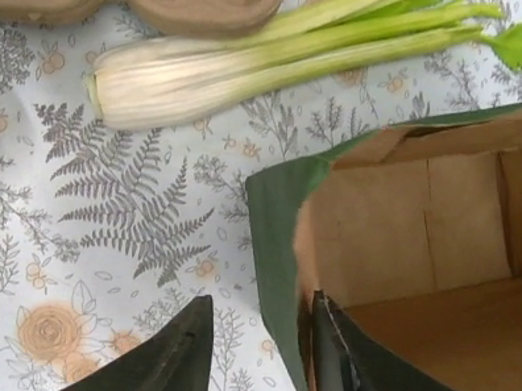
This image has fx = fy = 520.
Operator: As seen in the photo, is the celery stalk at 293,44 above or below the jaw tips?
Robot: above
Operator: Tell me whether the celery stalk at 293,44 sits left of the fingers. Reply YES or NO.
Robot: NO
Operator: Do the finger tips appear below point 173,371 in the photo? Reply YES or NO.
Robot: NO
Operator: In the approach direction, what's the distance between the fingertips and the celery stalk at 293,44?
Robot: 256 mm
